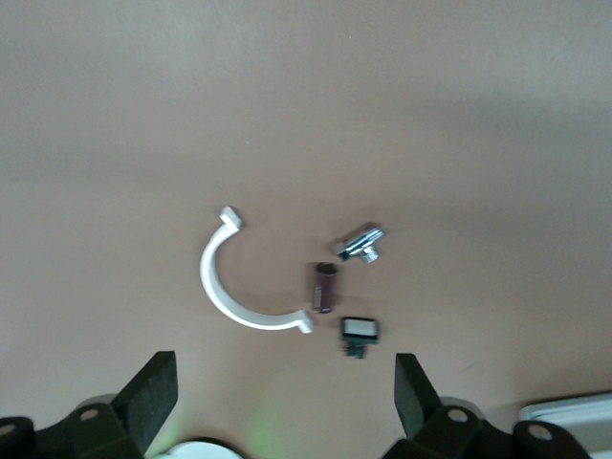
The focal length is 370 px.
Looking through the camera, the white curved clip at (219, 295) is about 499mm away.
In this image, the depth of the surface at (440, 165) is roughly 419mm.
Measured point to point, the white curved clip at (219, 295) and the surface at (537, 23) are 469mm apart.
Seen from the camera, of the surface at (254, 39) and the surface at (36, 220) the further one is the surface at (36, 220).
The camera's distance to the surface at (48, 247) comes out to 504mm.
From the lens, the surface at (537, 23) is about 355mm away.
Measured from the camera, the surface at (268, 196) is 450mm away.
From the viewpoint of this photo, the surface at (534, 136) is 398mm away.
